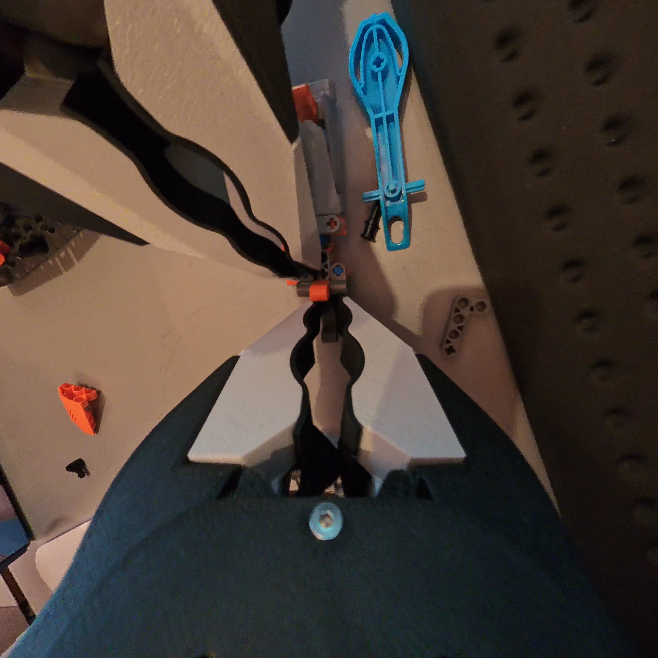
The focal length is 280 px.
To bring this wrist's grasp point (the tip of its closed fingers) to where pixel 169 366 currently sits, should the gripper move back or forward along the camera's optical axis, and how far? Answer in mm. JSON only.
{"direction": "forward", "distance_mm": 39}

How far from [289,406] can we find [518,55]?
0.148 m

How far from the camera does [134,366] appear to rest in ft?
0.647

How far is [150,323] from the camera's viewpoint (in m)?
0.187

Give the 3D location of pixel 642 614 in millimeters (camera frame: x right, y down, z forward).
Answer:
(146, 133, 129)

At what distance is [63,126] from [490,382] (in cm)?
18.1

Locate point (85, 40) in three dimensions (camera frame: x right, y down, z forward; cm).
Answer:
(-6.1, -7.3, 6.9)

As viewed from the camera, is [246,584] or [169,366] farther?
[169,366]

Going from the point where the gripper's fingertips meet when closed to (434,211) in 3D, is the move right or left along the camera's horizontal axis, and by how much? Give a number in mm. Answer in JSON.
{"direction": "right", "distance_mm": 52}

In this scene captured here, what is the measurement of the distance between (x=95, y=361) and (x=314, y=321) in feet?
0.612

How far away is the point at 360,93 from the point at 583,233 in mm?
110

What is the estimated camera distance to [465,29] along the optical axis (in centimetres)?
10.4

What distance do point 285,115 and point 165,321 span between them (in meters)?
0.159

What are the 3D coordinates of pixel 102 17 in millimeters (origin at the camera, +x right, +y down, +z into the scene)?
(-55, -75, 67)

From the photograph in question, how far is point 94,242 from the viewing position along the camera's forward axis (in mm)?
185

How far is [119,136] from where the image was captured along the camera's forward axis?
0.220ft

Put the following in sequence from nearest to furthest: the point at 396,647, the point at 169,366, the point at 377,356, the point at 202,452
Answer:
1. the point at 396,647
2. the point at 202,452
3. the point at 377,356
4. the point at 169,366

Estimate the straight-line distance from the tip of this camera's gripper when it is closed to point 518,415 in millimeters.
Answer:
116

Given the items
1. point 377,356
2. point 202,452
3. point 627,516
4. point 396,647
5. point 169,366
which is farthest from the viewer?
point 169,366

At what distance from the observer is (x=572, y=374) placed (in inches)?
4.63

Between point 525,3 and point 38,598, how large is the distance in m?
0.568

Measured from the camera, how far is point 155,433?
0.068 meters

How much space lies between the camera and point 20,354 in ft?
0.726

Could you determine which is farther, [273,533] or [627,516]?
[627,516]

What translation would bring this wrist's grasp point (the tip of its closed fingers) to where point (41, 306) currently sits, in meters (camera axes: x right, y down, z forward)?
(-0.215, -0.001, 0.055)

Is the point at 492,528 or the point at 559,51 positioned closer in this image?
the point at 492,528

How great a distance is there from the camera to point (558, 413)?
0.410 ft
